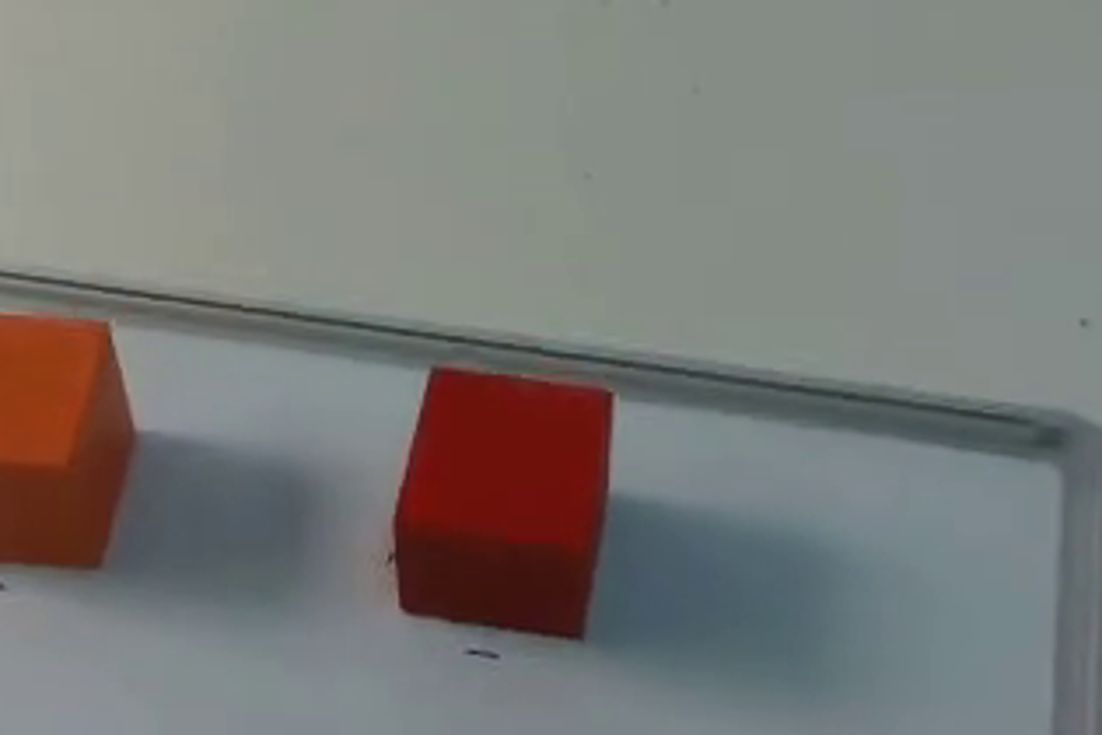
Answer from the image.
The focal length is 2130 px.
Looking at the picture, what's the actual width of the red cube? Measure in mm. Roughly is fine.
51
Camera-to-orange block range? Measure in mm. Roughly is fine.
552
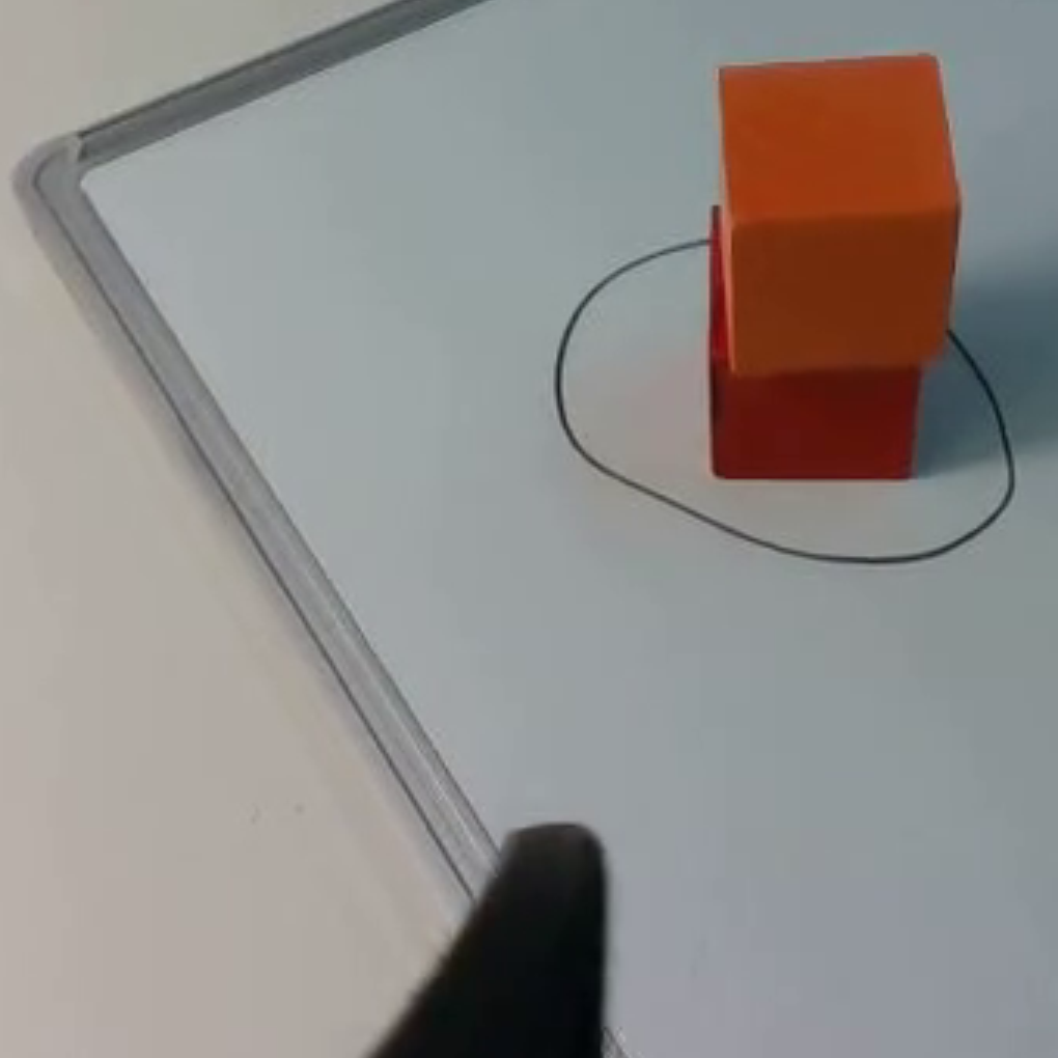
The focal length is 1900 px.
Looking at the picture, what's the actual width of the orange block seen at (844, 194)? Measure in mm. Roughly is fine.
49
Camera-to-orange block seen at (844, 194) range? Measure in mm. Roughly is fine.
402
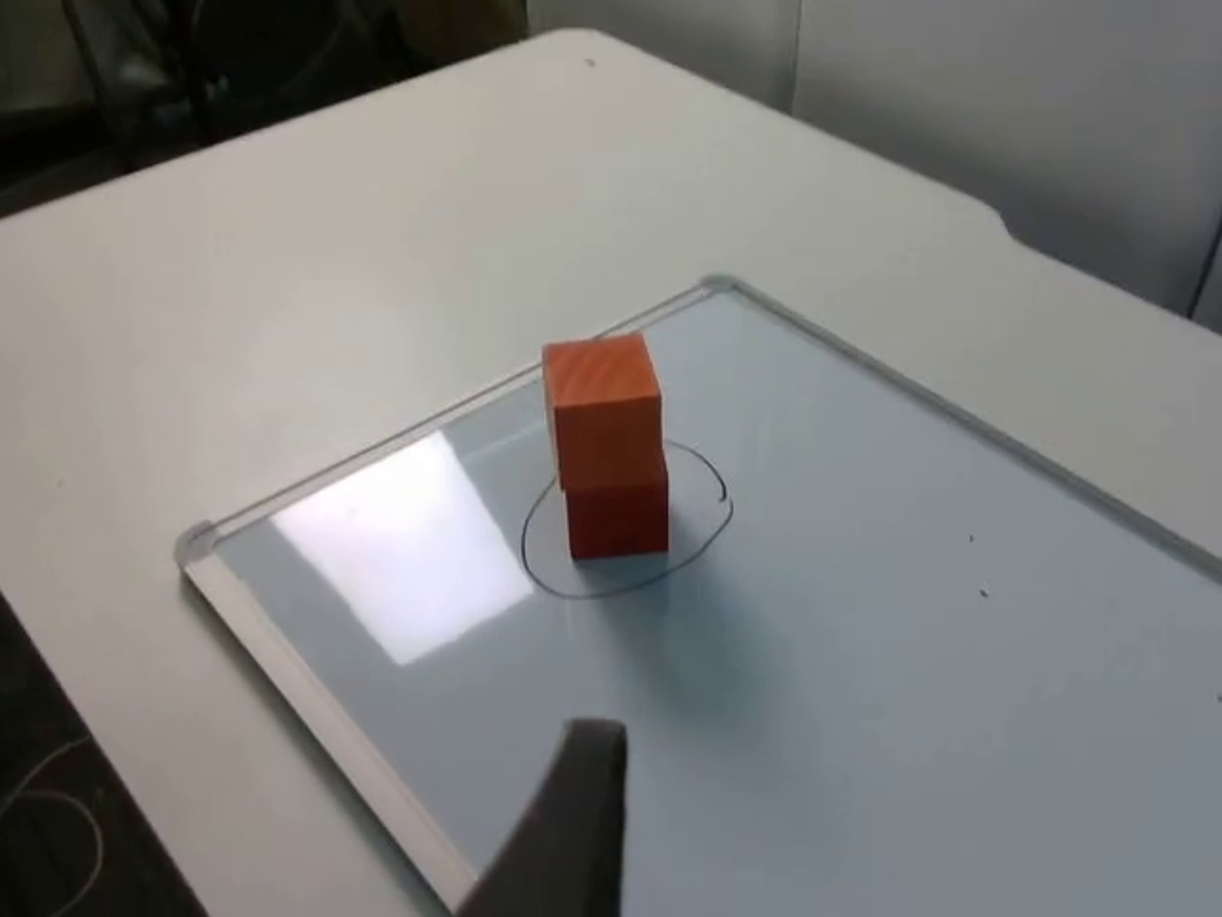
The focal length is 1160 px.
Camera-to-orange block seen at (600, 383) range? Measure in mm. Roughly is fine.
529
